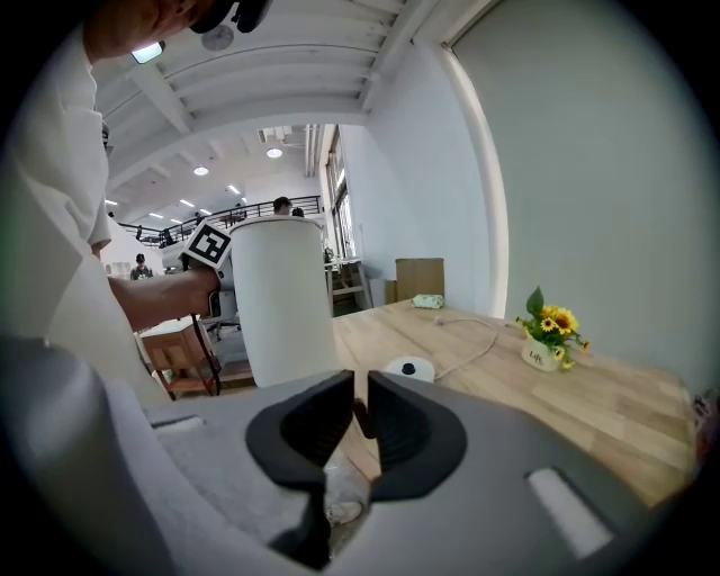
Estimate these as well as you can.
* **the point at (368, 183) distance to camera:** 195.9 cm
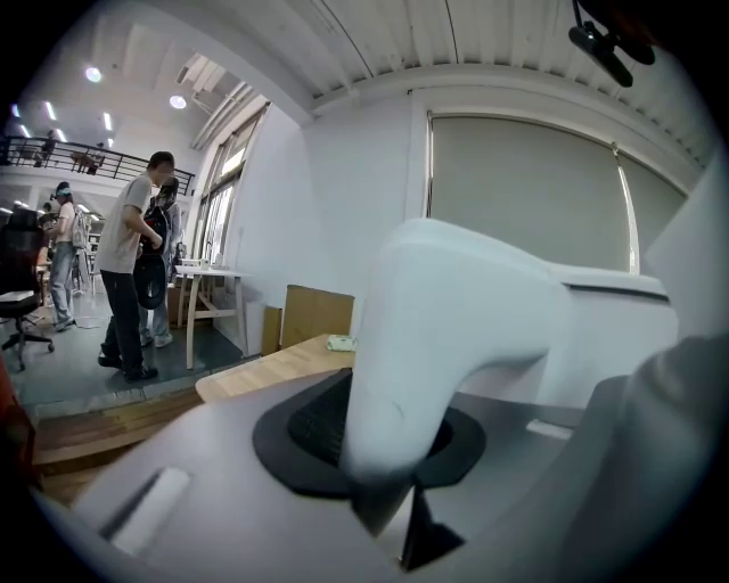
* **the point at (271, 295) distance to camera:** 149.2 cm
